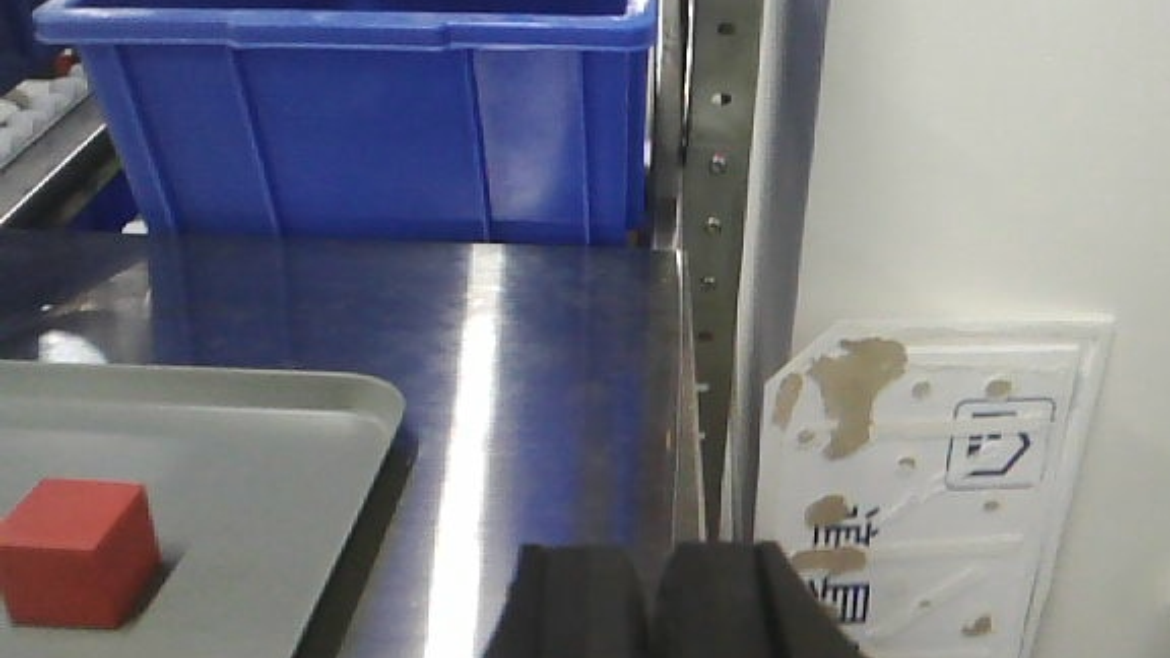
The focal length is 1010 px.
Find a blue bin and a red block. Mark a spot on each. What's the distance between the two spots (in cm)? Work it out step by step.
Blue bin: at (321, 59), depth ≈ 57.4 cm
Red block: at (78, 545), depth ≈ 31.3 cm
Difference across the image ≈ 22.3 cm
Depth difference = 57.4 - 31.3 = 26.1 cm
Total distance = sqrt(difference across the image^2 + depth difference^2) = sqrt(22.3^2 + 26.1^2) = 34.3 cm
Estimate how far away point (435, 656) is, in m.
0.333
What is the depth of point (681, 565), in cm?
10.8
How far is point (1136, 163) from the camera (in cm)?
81.5
